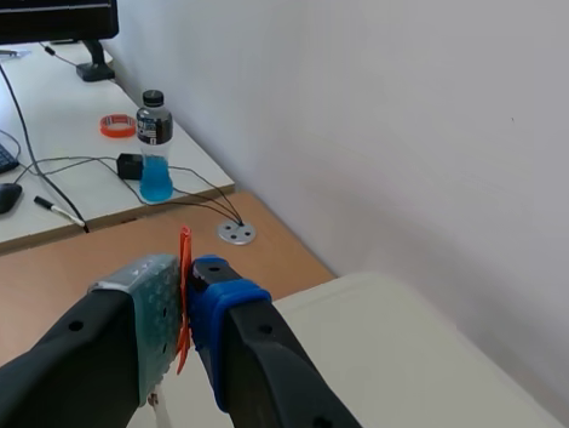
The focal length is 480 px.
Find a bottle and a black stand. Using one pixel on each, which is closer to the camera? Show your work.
Bottle: pixel (155, 119), depth ≈ 88.2 cm
Black stand: pixel (93, 70), depth ≈ 143.7 cm
Depths: 88.2 < 143.7
Closer: bottle
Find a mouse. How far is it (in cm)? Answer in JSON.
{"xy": [1, 197], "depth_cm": 93.7}
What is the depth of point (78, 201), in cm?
97.6
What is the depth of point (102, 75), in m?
1.445
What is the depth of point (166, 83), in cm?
128.0
